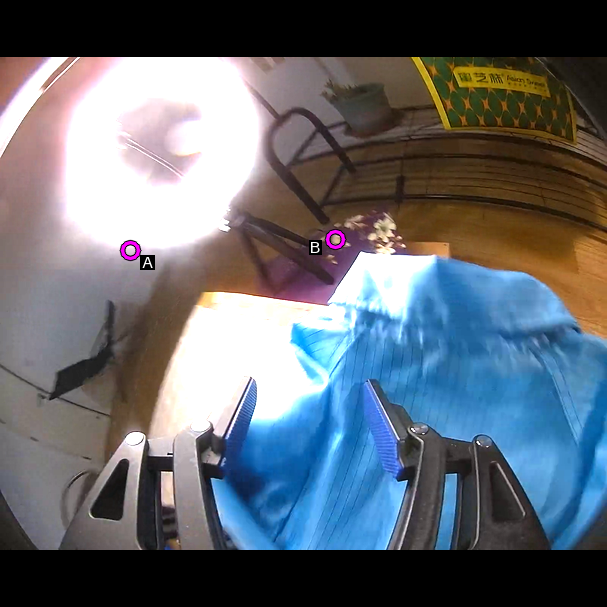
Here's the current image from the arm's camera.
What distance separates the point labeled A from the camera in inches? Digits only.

68.1

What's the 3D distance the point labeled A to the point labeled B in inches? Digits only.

86.9

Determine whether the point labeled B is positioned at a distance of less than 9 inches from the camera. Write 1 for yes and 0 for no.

0

